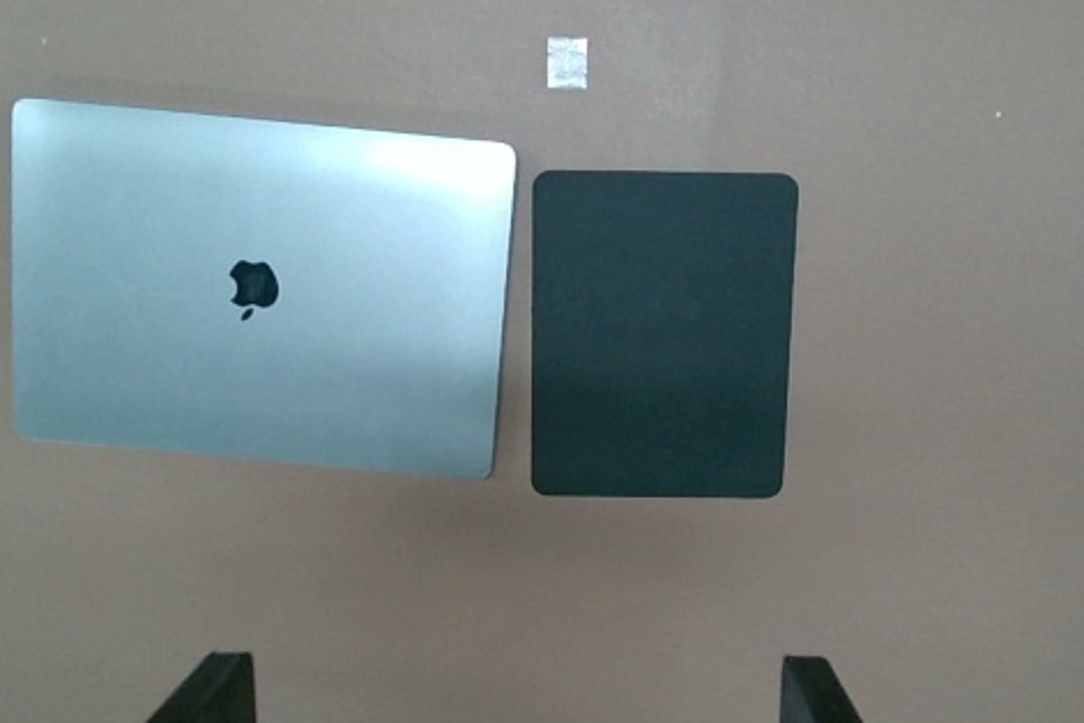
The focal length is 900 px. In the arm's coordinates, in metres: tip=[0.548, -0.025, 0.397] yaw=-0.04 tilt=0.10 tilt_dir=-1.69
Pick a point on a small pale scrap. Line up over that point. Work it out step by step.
Small pale scrap: at (565, 51)
Going straight down, the gripper lands at: (563, 320)
Offset right in the image ≈ 0.004 m
Offset up in the image ≈ 0.162 m
Image right, in the arm's axes = (cos(yaw), sin(yaw)) = (cos(-0.04), sin(-0.04)) = (0.999, -0.040)
Image up, in the arm's axes = (-sin(yaw), cos(yaw)) = (0.040, 0.999)
Move = offset right · image right + offset up · image up = 0.004 · (0.999, -0.040) + 0.162 · (0.040, 0.999) = (0.010, 0.162) m
New position = tip + move = (0.548, -0.025) + (0.010, 0.162) = (0.558, 0.137) m
Length of the move = √(0.010² + 0.162²) = 0.162 m
Lined up before moving (within 0.02 m)? 0.162 ≥ 0.02, so no
